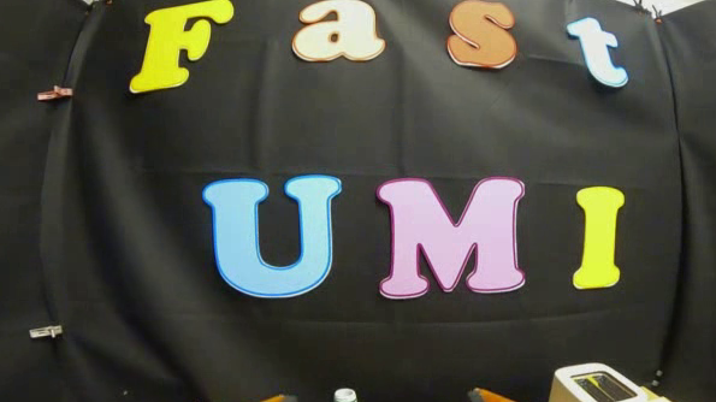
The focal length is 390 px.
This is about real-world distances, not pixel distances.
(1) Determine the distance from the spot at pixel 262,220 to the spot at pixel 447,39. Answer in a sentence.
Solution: From the spot at pixel 262,220 to the spot at pixel 447,39 it is 73.6 cm.
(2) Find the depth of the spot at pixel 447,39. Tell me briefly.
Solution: The depth of the spot at pixel 447,39 is 96.1 cm.
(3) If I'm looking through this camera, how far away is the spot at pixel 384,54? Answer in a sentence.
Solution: The camera is separated from the spot at pixel 384,54 by 95.7 cm.
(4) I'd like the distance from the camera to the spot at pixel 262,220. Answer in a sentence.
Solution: The z-distance from the camera to the spot at pixel 262,220 is 90.8 cm.
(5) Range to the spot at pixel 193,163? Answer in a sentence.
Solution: From where the picture was taken, the spot at pixel 193,163 is about 92.1 cm away.
